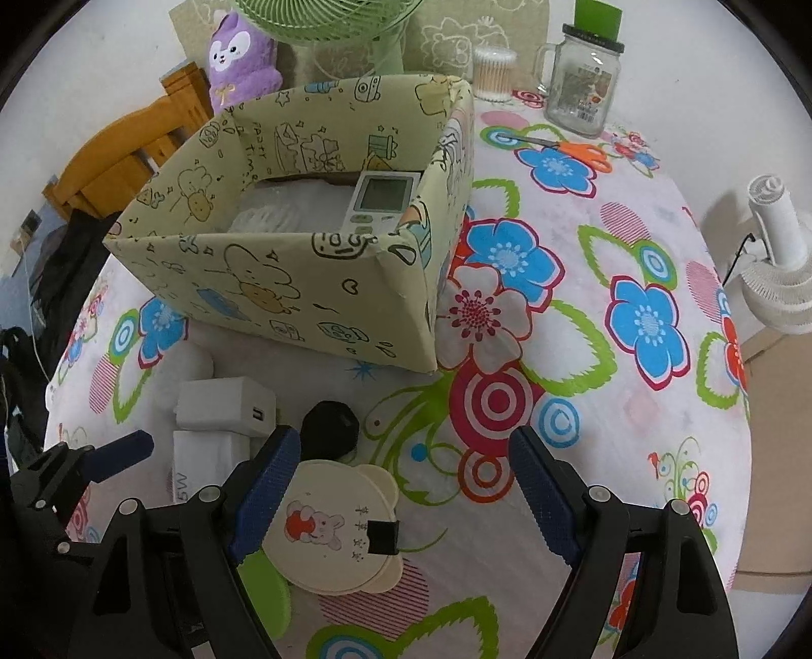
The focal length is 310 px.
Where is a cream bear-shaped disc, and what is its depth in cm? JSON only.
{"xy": [340, 522], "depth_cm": 13.4}
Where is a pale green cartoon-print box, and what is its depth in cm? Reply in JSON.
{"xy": [284, 283], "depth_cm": 10.3}
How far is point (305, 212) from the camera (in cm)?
22.2
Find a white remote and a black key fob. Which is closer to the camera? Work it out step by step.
White remote: pixel (381, 200), depth ≈ 18.9 cm
Black key fob: pixel (330, 431), depth ≈ 15.8 cm
Depths: 15.8 < 18.9
Closer to the camera: black key fob
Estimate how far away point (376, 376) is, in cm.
17.2
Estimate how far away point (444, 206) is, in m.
0.109
